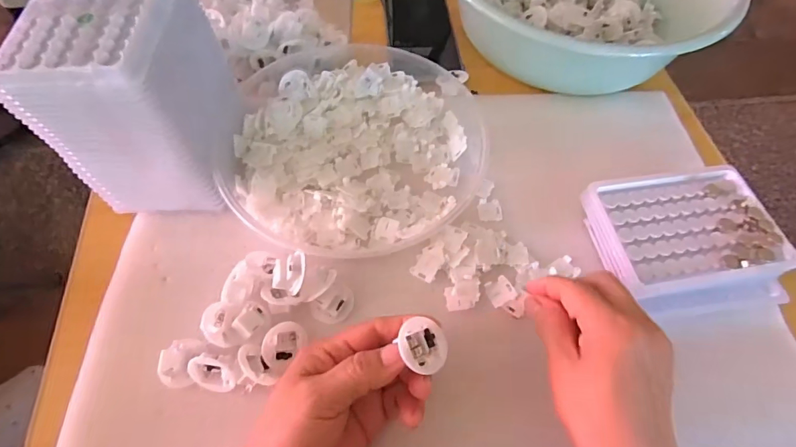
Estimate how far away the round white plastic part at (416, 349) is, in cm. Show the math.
Opposite edges: (420, 316), (420, 374)
Real span ~ 3.5 cm
Span in pixels = 374 - 316 = 58 px
Focal length ~ 450 px
Depth = focal length * real span / span in pixels = 450 * 3.5 / 58 = 27.2 cm
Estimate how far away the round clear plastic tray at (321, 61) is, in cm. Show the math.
Opposite edges: (214, 150), (489, 150)
Real span ~ 24.5 cm
Span in pixels = 489 - 214 = 275 px
Depth = focal length * real span / span in pixels = 450 * 24.5 / 275 = 40.1 cm
